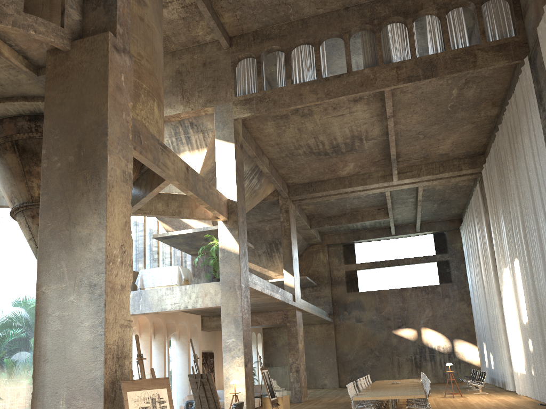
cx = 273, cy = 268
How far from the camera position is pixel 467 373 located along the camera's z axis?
26171 mm

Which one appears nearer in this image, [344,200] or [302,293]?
[344,200]

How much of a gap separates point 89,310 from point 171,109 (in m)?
10.2

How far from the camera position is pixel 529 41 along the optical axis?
11771 millimetres

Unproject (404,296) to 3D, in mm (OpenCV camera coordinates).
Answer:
(7839, 1731, 27834)

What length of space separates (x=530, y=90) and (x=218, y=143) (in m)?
8.33

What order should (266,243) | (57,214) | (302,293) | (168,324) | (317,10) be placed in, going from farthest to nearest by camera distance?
(302,293) > (266,243) > (168,324) > (317,10) > (57,214)

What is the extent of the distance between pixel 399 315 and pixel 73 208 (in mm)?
23950

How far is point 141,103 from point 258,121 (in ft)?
20.8

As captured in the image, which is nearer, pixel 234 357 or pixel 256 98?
pixel 234 357

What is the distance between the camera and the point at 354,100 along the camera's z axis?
564 inches

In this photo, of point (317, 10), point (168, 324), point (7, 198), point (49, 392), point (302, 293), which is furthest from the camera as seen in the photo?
point (302, 293)

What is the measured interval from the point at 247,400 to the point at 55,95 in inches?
335

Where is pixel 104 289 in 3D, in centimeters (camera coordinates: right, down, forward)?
(-217, 29, 602)

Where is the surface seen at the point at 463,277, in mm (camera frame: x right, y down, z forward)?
(11031, 576, 27117)

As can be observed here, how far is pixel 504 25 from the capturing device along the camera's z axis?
1245 cm

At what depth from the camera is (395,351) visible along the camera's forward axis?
1080 inches

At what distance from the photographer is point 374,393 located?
1174cm

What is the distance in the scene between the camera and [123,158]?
677 centimetres

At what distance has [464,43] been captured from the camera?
41.6 feet

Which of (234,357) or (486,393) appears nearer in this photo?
(234,357)

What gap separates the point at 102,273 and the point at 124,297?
50 centimetres

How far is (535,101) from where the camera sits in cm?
1131
